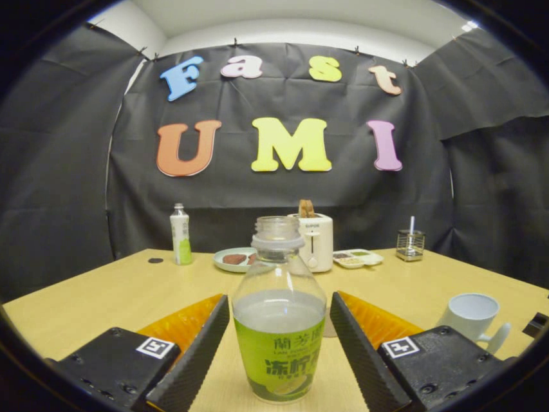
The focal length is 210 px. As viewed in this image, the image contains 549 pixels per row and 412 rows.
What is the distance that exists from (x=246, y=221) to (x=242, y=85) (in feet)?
2.565

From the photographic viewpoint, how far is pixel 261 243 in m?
0.121

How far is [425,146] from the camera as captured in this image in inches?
33.94

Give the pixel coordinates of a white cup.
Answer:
[473,315]

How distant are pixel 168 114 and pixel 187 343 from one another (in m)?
1.120

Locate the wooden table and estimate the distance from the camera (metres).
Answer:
[121, 294], 0.320 metres

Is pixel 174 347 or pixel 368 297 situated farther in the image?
pixel 368 297

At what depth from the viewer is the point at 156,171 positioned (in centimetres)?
84.3

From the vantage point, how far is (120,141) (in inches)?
31.63

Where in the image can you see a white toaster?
[315,241]

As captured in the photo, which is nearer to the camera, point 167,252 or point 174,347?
point 174,347

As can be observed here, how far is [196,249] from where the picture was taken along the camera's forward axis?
2.736 feet

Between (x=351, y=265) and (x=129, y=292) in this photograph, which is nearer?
(x=129, y=292)

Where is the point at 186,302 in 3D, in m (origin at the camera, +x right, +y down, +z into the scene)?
(-0.178, 0.217, 0.345)

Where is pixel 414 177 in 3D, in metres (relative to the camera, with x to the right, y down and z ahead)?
(0.702, -0.171, 0.867)

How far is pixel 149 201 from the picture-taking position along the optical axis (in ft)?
2.731

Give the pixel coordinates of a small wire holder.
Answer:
(409, 244)

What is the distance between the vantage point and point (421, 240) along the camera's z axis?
21.99 inches

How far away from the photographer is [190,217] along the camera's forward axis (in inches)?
33.08

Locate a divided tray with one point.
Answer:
[357,257]

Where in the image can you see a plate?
[232, 260]

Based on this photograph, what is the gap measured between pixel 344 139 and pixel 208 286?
868 mm

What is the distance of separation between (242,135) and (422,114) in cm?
104.3
